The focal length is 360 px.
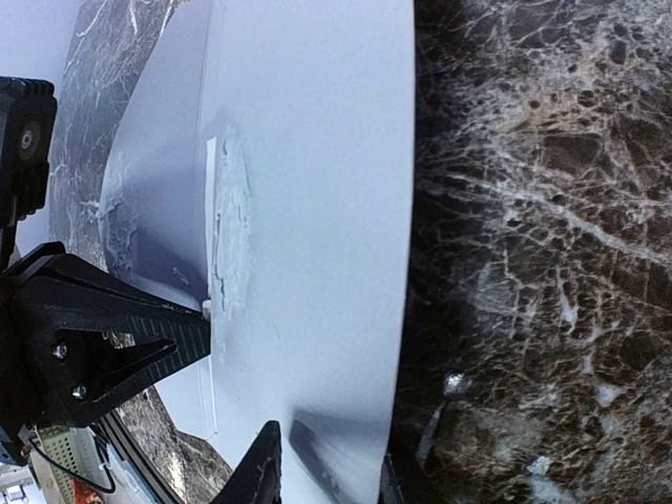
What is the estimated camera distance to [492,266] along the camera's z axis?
0.243 feet

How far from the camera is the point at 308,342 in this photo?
0.335 ft

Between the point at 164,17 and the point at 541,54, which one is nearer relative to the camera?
the point at 541,54

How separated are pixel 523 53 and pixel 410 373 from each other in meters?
0.083

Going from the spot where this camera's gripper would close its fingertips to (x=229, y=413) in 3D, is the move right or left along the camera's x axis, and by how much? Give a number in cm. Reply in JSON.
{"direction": "left", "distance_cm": 4.1}

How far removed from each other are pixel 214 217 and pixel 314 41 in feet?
0.238

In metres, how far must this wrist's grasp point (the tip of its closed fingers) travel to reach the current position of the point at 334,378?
0.017

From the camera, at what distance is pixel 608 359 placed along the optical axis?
0.057 metres

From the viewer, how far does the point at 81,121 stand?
0.966ft

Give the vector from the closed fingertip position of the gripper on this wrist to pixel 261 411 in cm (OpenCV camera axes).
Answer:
(-2.4, 0.5, 2.7)

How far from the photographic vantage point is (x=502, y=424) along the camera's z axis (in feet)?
0.239

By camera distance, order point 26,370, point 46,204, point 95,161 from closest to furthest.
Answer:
1. point 26,370
2. point 95,161
3. point 46,204

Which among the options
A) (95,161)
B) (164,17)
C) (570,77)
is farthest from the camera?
(95,161)

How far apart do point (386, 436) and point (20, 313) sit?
12.9 centimetres

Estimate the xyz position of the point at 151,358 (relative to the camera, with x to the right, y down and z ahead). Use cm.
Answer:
(-7.1, 4.3, 13.1)

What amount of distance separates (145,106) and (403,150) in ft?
0.546

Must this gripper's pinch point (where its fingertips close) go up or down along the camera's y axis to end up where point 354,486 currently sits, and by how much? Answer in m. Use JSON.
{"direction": "down", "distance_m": 0.019}

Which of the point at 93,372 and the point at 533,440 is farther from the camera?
the point at 93,372

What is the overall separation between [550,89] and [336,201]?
0.059 m

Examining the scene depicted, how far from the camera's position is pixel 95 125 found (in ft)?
0.841

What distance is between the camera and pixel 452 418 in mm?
81

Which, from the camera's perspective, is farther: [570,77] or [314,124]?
[314,124]

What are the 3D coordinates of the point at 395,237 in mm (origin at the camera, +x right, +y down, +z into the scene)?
(16, -4, 83)

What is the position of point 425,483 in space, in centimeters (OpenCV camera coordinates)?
(2.0, 4.7, 6.1)

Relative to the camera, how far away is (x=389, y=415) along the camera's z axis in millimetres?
86

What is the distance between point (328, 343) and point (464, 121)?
0.221 ft

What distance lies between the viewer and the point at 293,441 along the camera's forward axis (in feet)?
0.362
